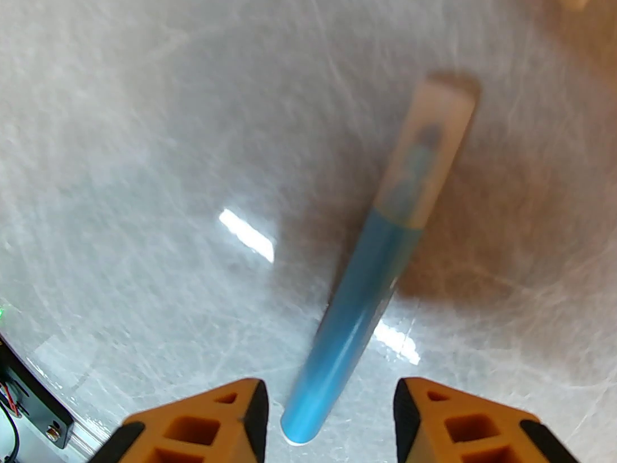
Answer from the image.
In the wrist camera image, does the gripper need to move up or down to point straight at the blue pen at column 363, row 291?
Up.
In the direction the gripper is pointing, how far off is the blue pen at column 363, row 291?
2.1 cm.
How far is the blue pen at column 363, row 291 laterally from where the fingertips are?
Right by 1.0 cm.
